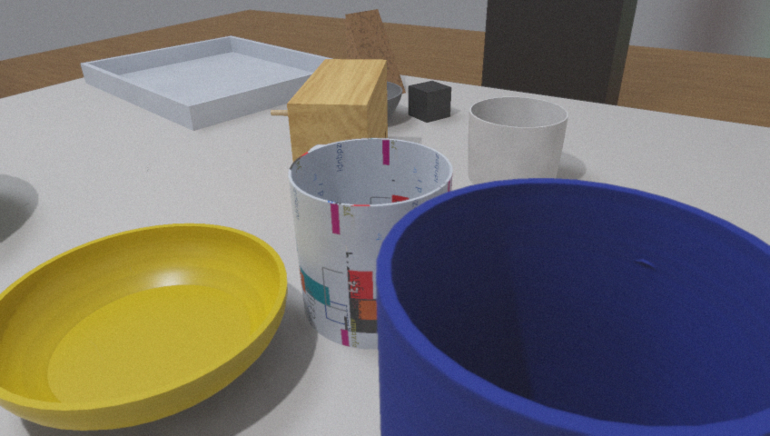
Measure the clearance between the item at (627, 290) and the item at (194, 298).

roughly 70 millimetres

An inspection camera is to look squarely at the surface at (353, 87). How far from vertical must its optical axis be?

roughly 0 deg

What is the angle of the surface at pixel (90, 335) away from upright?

roughly 90 deg

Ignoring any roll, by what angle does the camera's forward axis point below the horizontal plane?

roughly 29 deg

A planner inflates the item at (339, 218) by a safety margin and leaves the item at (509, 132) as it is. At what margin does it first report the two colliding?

roughly 106 millimetres

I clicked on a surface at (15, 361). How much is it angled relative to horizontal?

roughly 47 deg

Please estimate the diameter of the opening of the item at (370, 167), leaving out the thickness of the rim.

roughly 70 millimetres

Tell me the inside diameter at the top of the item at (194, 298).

roughly 117 millimetres

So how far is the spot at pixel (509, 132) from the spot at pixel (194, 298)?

roughly 217 millimetres

